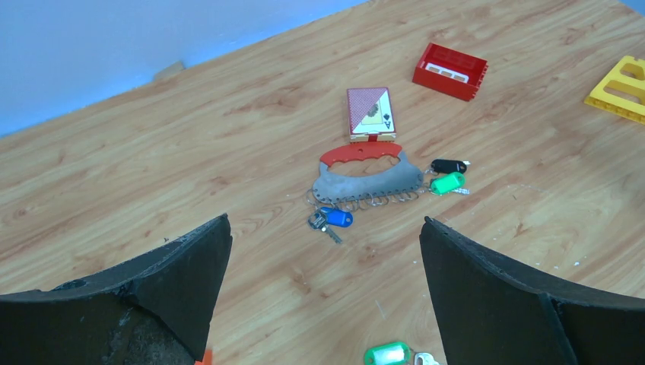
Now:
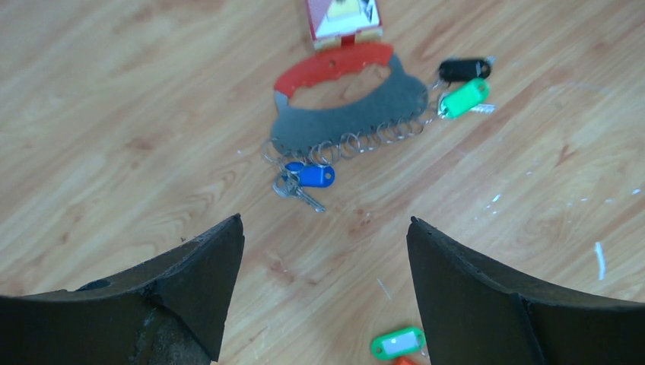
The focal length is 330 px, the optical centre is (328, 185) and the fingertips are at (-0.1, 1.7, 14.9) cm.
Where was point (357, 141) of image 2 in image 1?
[372, 198]
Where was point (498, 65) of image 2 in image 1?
[471, 167]
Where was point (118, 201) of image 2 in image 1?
[194, 214]
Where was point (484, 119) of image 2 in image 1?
[461, 198]
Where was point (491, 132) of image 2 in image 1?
[467, 208]
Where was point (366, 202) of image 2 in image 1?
[373, 242]
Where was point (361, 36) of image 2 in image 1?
[381, 136]
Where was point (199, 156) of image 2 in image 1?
[259, 193]
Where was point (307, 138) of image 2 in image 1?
[337, 192]
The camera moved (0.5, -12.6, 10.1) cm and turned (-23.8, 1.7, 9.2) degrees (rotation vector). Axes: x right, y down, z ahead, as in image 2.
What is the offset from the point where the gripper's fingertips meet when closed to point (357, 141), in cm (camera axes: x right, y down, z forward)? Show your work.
In image 1: (372, 198)
Lens distortion: small
Without the rotation = (372, 198) rotated by (23.8, -1.7, -9.2) degrees = (355, 48)
Parallax in y = 48 - 141 = -93 px
Pixels from centre = 48 - 185 = -137 px
Depth = (focal length * move down - pixels from centre * move ahead) / parallax = (330 * (-12.6) - (-137) * 10.1) / (-93) = (-4158 - (-1383.7)) / (-93) = -2774.3 / (-93) = 29.8 cm
Right of the camera = (x - centre x) * depth / focal length = (357 - 328) * 29.8 / 330 = 2.6 cm
Down from the camera = (y - centre y) * depth / focal length = (141 - 185) * 29.8 / 330 = -4.0 cm
Offset = (right, down, depth) - fingertips = (2.6, -4.0, 29.8) - (-0.1, 1.7, 14.9) = (2.7, -5.7, 14.9) cm
Is that point where the fingertips would close? no
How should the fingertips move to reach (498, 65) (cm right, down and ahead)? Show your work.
In image 1: (471, 167)
Lens distortion: small
Without the rotation = (471, 167) rotated by (23.8, -1.7, -9.2) degrees = (461, -7)
Parallax in y = -7 - 65 = -72 px
Pixels from centre = -7 - 185 = -192 px
Depth = (focal length * move down - pixels from centre * move ahead) / parallax = (330 * (-12.6) - (-192) * 10.1) / (-72) = (-4158 - (-1939.2)) / (-72) = -2218.8 / (-72) = 30.8 cm
Right of the camera ~ 16.1 cm
Down from the camera ~ -11.3 cm
Offset = (right, down, depth) - fingertips = (16.1, -11.3, 30.8) - (-0.1, 1.7, 14.9) = (16.2, -13.0, 15.9) cm
Is that point where the fingertips would close? no
